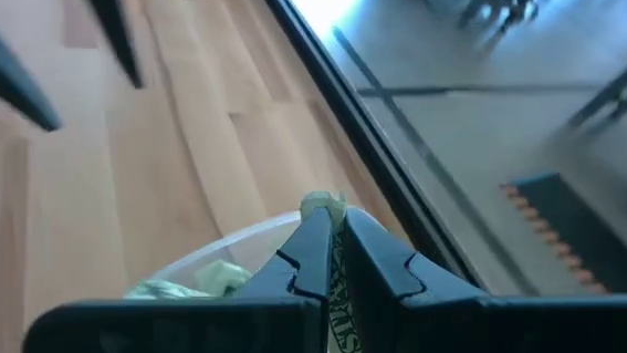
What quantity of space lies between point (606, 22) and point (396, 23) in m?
3.21

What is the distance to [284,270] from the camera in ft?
0.22

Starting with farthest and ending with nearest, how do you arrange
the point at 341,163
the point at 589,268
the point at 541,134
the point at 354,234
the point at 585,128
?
the point at 585,128 → the point at 541,134 → the point at 589,268 → the point at 341,163 → the point at 354,234

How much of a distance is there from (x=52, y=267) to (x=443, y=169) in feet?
5.51

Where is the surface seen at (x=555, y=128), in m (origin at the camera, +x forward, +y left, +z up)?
(2.261, -1.529, 0.300)

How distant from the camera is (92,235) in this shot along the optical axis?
198 millimetres

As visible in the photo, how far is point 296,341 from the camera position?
0.119ft

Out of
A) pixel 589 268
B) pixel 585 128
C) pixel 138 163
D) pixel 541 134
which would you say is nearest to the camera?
pixel 138 163

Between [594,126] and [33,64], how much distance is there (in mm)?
3039

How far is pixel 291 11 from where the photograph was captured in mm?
406

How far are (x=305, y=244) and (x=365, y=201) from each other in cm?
20.0

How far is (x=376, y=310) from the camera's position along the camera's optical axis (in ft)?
0.23

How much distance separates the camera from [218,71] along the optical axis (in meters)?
0.32

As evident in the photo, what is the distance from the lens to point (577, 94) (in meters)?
2.69

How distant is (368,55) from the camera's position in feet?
7.10

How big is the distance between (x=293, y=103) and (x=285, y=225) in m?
0.16

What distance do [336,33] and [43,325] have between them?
2.37 m

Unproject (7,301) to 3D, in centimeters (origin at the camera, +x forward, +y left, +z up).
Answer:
(16.7, 14.4, -5.9)

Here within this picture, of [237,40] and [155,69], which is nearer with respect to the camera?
[155,69]

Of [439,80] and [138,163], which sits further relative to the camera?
[439,80]

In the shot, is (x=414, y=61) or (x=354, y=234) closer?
(x=354, y=234)

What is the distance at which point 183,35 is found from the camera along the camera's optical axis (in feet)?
1.10

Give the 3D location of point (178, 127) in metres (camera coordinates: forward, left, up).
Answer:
(0.264, 0.100, 0.036)
